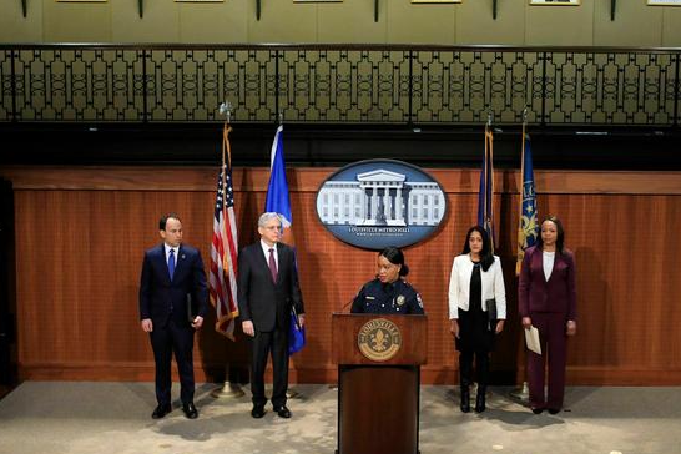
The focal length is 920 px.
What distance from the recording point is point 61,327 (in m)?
8.20

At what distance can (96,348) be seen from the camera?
821 centimetres

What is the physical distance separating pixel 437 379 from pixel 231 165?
2602mm

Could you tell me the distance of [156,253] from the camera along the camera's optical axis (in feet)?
23.3

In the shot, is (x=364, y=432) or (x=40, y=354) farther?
(x=40, y=354)

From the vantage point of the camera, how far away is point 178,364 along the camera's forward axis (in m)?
7.16

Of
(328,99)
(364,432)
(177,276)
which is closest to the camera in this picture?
(364,432)

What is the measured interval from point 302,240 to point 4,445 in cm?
288

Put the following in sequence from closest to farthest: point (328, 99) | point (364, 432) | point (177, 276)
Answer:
1. point (364, 432)
2. point (177, 276)
3. point (328, 99)

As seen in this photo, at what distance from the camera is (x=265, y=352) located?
7108 millimetres

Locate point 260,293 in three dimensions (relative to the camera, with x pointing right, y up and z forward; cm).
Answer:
(-61, -51, 707)

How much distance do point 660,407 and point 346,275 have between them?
282 centimetres

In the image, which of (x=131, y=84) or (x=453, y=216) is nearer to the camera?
(x=453, y=216)

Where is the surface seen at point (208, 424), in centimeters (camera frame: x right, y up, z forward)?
(-99, -149, 700)

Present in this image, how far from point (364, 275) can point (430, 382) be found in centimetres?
112

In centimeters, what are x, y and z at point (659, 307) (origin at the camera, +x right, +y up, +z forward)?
(278, -70, 798)

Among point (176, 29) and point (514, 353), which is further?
point (176, 29)

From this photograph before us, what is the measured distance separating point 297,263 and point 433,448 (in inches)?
86.9

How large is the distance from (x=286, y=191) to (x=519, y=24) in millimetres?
4222

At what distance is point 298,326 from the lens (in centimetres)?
711

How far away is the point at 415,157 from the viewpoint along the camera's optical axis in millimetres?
8254

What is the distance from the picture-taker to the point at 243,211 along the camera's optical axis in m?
8.09

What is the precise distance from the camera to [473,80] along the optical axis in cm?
1022
